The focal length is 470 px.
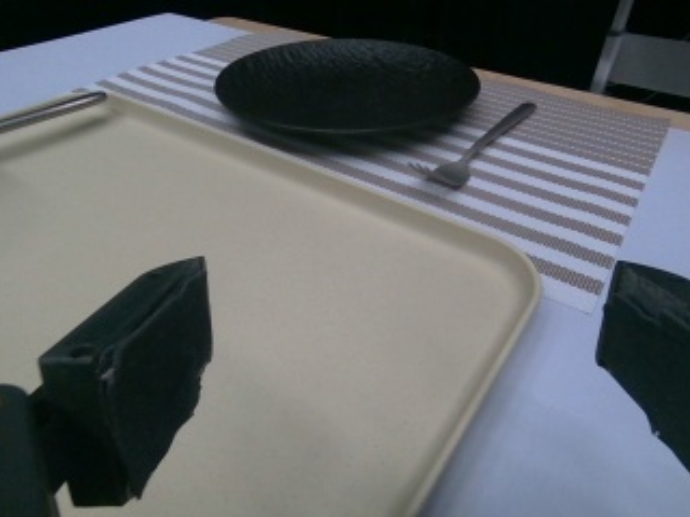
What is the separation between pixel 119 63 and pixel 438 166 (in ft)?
1.192

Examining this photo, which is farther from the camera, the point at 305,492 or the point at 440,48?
the point at 440,48

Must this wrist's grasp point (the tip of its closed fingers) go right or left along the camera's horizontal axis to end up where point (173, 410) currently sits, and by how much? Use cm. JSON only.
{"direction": "left", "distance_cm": 3.9}

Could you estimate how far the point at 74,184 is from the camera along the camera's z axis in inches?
11.42

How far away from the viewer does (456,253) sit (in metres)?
0.233

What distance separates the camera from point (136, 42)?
533 millimetres

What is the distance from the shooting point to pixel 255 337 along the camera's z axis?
0.196m

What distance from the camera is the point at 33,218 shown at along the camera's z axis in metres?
0.263

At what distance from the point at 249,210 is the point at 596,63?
5.902 feet

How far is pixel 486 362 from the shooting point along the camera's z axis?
181mm

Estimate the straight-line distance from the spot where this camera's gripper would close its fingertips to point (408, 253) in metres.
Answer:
0.125

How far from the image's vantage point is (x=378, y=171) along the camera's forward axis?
0.996ft

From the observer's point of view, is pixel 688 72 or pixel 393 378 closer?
pixel 393 378

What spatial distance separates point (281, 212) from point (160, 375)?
198mm

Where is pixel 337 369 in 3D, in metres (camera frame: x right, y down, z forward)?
(-0.003, 0.043, 0.183)

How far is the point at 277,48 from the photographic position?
1.423 feet

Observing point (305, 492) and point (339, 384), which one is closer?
point (305, 492)

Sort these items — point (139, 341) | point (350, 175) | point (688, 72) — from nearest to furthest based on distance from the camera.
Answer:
point (139, 341) → point (350, 175) → point (688, 72)

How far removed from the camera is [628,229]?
0.254 m

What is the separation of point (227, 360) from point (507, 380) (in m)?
0.110

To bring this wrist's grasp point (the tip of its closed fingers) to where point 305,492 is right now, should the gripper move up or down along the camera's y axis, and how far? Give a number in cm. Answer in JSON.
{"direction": "down", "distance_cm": 6.7}

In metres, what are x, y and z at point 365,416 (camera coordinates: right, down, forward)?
(0.007, 0.056, 0.167)

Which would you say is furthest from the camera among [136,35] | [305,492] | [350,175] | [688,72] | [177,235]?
[688,72]

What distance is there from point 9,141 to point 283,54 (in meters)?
0.229

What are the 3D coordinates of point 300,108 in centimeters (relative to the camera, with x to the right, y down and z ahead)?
(-3.4, -11.5, 36.1)

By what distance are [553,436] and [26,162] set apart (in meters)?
0.342

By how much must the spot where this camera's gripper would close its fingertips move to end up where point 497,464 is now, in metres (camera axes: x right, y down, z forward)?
(0.039, 0.063, 0.043)
